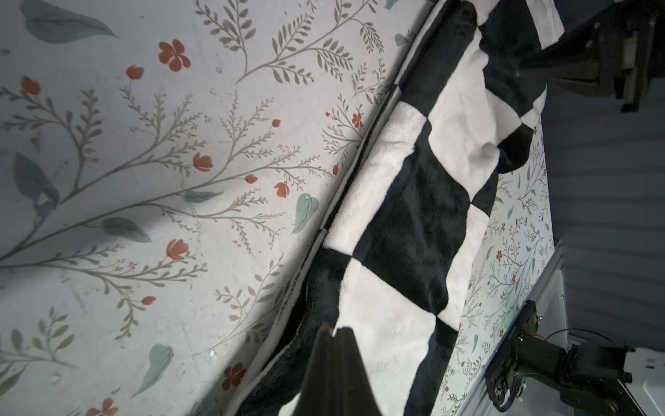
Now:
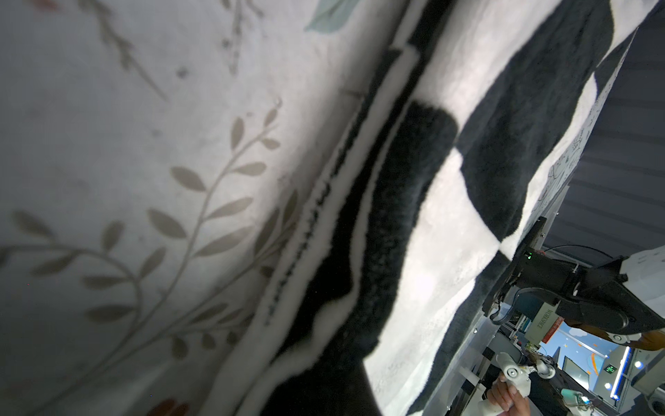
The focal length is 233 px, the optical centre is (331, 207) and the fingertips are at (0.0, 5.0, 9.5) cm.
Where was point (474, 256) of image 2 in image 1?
[406, 318]
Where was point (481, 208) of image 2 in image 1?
[395, 286]
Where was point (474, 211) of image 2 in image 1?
[391, 287]
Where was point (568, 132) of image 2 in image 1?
[467, 239]
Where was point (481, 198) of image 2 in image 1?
[391, 279]
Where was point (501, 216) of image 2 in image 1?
[413, 292]
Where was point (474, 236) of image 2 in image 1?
[400, 304]
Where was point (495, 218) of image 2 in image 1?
[410, 293]
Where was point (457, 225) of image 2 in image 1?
[379, 294]
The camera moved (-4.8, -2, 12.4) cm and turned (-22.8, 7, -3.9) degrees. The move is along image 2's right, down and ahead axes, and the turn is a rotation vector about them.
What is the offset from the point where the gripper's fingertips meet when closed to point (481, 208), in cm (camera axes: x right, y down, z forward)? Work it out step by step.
Match in image 1: (395, 286)
Lens distortion: small
Corrected for the turn = (395, 286) rotated by (22.8, -7, 3.9) degrees = (360, 193)
Shift in x = 360 - 481 = -121 px
Pixels from centre = 360 - 331 = 29 px
Depth = (focal length × move right - pixels from centre × move ahead) / shift = (233 × (-4.8) - 29 × 12.4) / (-121) = (-1118.4 - 359.6) / (-121) = -1478 / (-121) = 12.2 cm
Right of the camera = (x - centre x) × depth / focal length = (481 - 331) × 12.2 / 233 = 7.9 cm
Down from the camera = (y - centre y) × depth / focal length = (208 - 207) × 12.2 / 233 = 0.1 cm
Offset = (right, down, depth) - fingertips = (7.9, 0.1, 12.2) - (0.0, 5.0, 9.5) = (7.9, -4.9, 2.7) cm
Would closing now pinch that exact spot? no
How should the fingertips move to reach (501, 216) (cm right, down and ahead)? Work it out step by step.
Match in image 1: (413, 292)
Lens distortion: small
Corrected for the turn = (413, 292) rotated by (22.8, -7, 3.9) degrees = (376, 199)
Shift in x = 376 - 501 = -125 px
Pixels from centre = 376 - 331 = 45 px
Depth = (focal length × move right - pixels from centre × move ahead) / shift = (233 × (-4.8) - 45 × 12.4) / (-125) = (-1118.4 - 558) / (-125) = -1676.4 / (-125) = 13.4 cm
Right of the camera = (x - centre x) × depth / focal length = (501 - 331) × 13.4 / 233 = 9.8 cm
Down from the camera = (y - centre y) × depth / focal length = (216 - 207) × 13.4 / 233 = 0.5 cm
Offset = (right, down, depth) - fingertips = (9.8, 0.5, 13.4) - (0.0, 5.0, 9.5) = (9.8, -4.5, 3.9) cm
Would closing now pinch that exact spot? no
